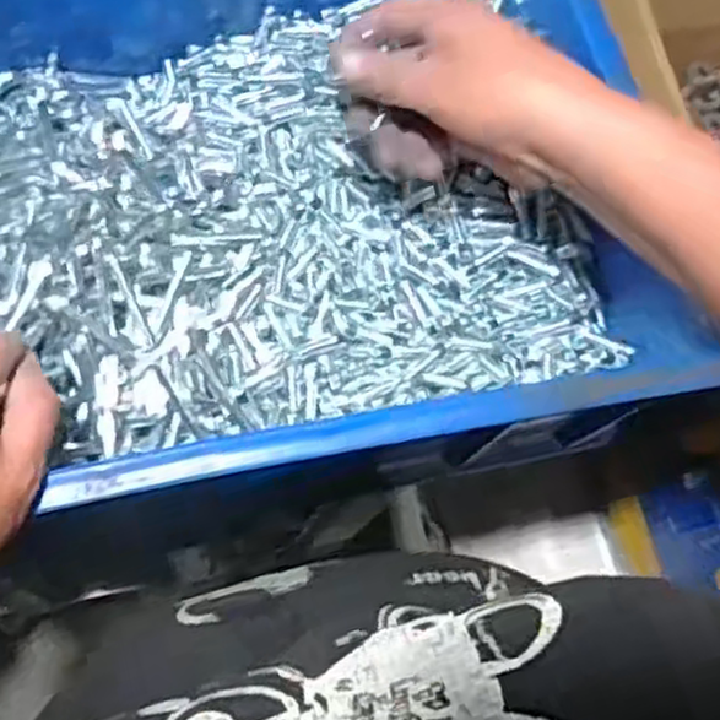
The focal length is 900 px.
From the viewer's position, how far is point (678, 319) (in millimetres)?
453

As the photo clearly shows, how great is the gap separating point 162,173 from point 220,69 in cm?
7.9

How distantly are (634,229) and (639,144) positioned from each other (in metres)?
0.038

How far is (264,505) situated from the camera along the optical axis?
118.2 centimetres

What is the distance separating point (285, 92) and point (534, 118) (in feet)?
0.570

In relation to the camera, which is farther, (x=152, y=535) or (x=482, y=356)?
(x=152, y=535)

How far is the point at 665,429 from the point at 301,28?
1.149 feet

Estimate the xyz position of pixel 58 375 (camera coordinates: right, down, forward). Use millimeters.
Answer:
(-150, 8, 438)

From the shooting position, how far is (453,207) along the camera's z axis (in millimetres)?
509

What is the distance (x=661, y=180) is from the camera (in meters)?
0.383

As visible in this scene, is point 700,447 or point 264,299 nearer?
point 264,299

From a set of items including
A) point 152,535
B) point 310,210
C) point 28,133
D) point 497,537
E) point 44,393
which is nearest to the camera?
point 44,393

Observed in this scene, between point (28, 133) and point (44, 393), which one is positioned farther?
point (28, 133)

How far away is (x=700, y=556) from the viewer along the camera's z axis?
622 mm

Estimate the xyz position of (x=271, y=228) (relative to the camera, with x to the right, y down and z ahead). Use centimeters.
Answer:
(-5.0, -7.5, 50.0)

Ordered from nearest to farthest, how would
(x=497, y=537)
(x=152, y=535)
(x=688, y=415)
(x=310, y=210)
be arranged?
(x=310, y=210), (x=688, y=415), (x=497, y=537), (x=152, y=535)

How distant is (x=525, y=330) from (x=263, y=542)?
75.9 centimetres

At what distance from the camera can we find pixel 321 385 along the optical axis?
48.2 cm

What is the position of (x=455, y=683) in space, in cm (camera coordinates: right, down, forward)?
(2.3, 7.9, 23.9)

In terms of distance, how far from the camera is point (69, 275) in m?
0.432

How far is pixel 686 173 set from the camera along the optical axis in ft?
1.238

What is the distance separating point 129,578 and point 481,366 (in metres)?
0.985

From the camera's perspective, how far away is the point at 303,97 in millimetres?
511
